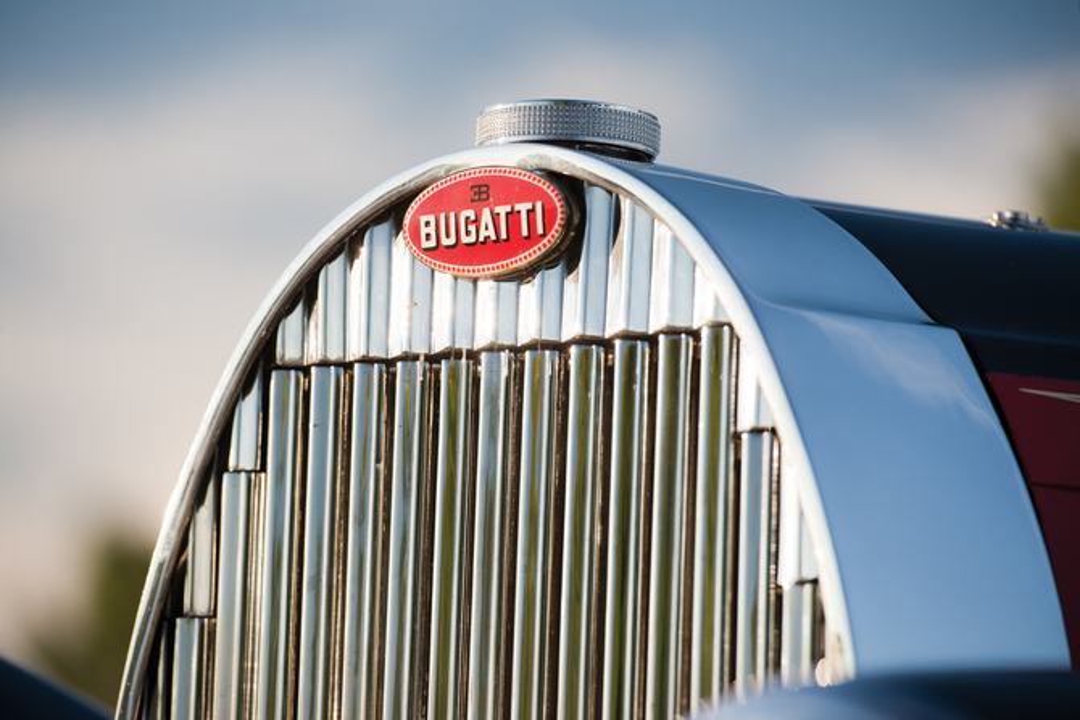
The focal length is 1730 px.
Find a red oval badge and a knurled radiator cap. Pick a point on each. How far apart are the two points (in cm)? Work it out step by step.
Red oval badge: pixel (486, 221), depth: about 85.6 cm
Knurled radiator cap: pixel (573, 126), depth: about 89.4 cm
Offset in the image plane: about 6.8 cm
Depth offset = 89.4 - 85.6 = 3.8 cm
Total distance = sqrt(offset in the image plane^2 + depth offset^2) = sqrt(6.8^2 + 3.8^2) = 7.8 cm
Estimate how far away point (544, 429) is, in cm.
82.9
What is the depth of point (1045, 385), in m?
0.796
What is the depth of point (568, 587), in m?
0.809
